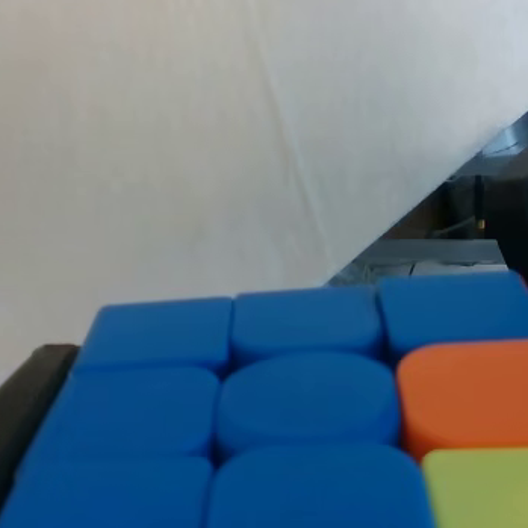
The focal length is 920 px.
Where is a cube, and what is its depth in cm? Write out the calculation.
Pixel: (310, 419)
Endpoints: (218, 408), (396, 396)
Apparent size = sqrt((396 - 218)^2 + (408 - 396)^2) = 178 px
Actual size ≈ 1.7 cm
Depth = focal length * actual size / apparent size = 920 * 1.7 / 178 = 8.8 cm
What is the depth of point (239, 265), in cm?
42.8
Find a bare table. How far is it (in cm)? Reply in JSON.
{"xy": [176, 55], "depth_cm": 40.9}
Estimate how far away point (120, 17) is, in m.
0.391
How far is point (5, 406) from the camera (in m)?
0.092
